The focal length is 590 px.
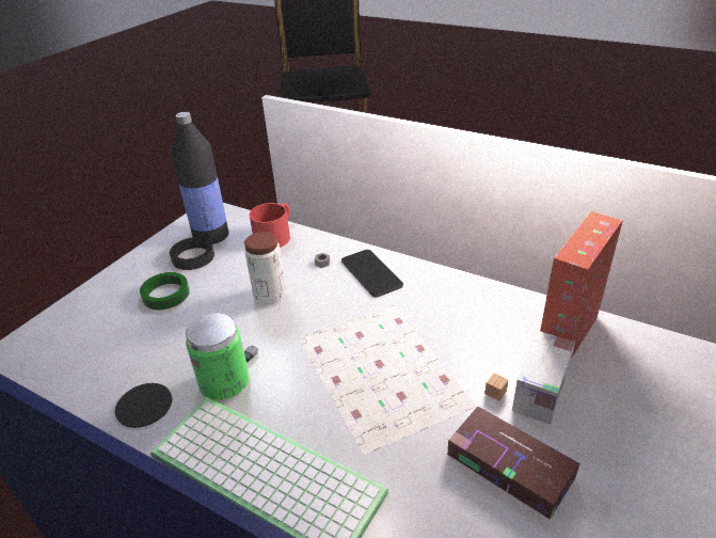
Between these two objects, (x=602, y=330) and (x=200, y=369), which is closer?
(x=200, y=369)

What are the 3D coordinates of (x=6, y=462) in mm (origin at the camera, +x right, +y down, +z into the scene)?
(-699, 386, 1179)

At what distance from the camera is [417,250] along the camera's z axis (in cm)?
172.1

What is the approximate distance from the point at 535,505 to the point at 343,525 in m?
0.273

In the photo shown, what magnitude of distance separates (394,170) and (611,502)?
1007 mm

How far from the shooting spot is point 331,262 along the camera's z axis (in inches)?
52.74

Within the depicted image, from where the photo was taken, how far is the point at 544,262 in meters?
1.524

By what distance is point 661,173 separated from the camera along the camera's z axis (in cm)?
125.5

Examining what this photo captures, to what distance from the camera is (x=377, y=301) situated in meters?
1.222

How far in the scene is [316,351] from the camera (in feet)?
3.651

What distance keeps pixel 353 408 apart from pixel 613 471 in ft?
1.355

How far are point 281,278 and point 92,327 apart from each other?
15.53 inches

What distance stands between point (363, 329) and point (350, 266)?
0.653ft

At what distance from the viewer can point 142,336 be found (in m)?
1.169

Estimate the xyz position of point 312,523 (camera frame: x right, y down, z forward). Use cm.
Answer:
(-6.4, 35.6, 82.5)

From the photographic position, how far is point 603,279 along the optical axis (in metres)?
1.057

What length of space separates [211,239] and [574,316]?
846mm

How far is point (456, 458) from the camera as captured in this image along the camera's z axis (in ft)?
2.980

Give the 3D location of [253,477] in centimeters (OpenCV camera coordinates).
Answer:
(-15.6, 31.2, 88.4)
